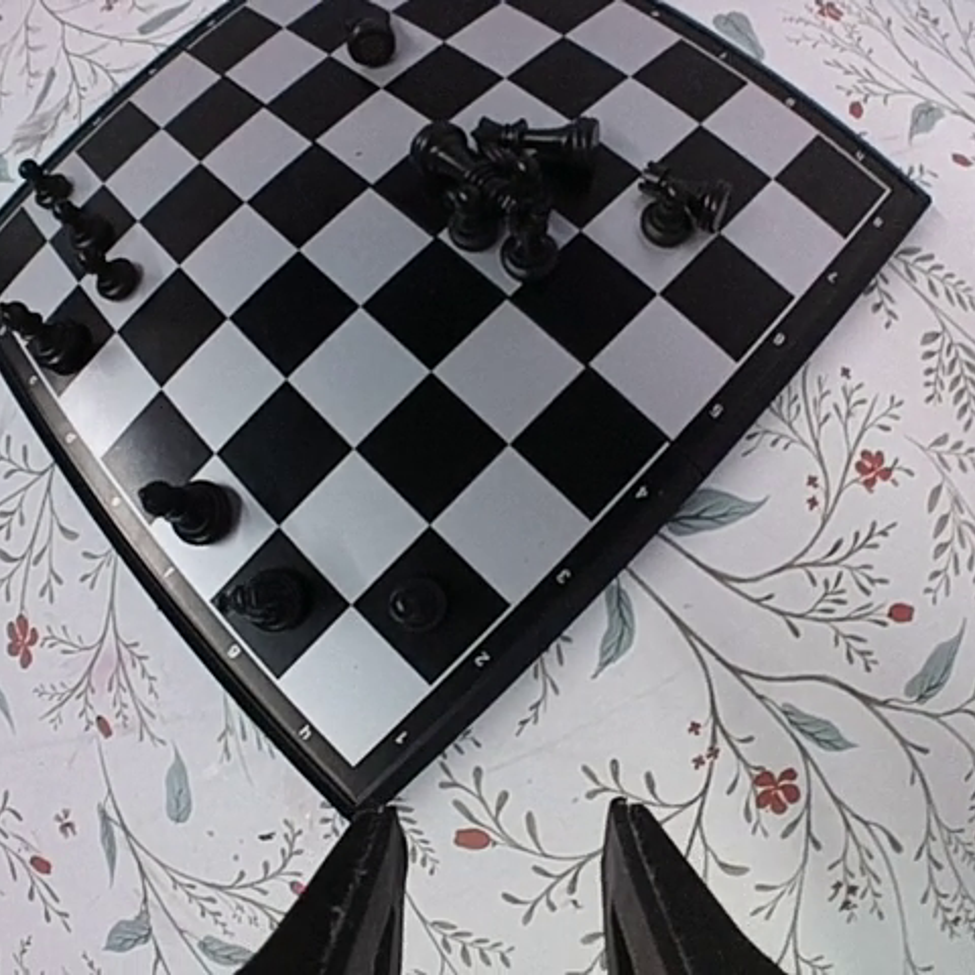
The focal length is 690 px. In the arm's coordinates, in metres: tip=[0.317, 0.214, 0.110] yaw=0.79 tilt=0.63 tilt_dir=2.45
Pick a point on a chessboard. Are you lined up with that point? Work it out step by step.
Chessboard: pixel (443, 441)
Where the gripper would land, going straight down: (521, 727)
Offset right in the picture ≈ -0.019 m
Offset up in the picture ≈ 0.082 m
Picture right, in the arm's axes = (cos(yaw), sin(yaw)) = (cos(0.79), sin(0.79)) = (0.704, 0.710)
Picture up, in the arm's axes = (-sin(yaw), cos(yaw)) = (-0.710, 0.704)
Move = offset right × picture right + offset up × picture up = -0.019 × (0.704, 0.710) + 0.082 × (-0.710, 0.704) = (-0.072, 0.044) m
New position = tip + move = (0.317, 0.214) + (-0.072, 0.044) = (0.245, 0.258) m
Length of the move = √((-0.072)² + 0.044²) = 0.084 m
Lined up (within 0.02 m)? 0.084 ≥ 0.02, so no
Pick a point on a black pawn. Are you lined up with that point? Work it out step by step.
Black pawn: pixel (200, 512)
Where the gripper would land, going straight down: (521, 727)
Offset right in the picture ≈ -0.089 m
Offset up in the picture ≈ 0.061 m
Picture right, in the arm's axes = (cos(yaw), sin(yaw)) = (cos(0.79), sin(0.79)) = (0.704, 0.710)
Picture up, in the arm's axes = (-sin(yaw), cos(yaw)) = (-0.710, 0.704)
Move = offset right × picture right + offset up × picture up = -0.089 × (0.704, 0.710) + 0.061 × (-0.710, 0.704) = (-0.106, -0.020) m
New position = tip + move = (0.317, 0.214) + (-0.106, -0.020) = (0.211, 0.194) m
Length of the move = √((-0.106)² + (-0.020)²) = 0.108 m
Lined up (within 0.02 m)? 0.108 ≥ 0.02, so no
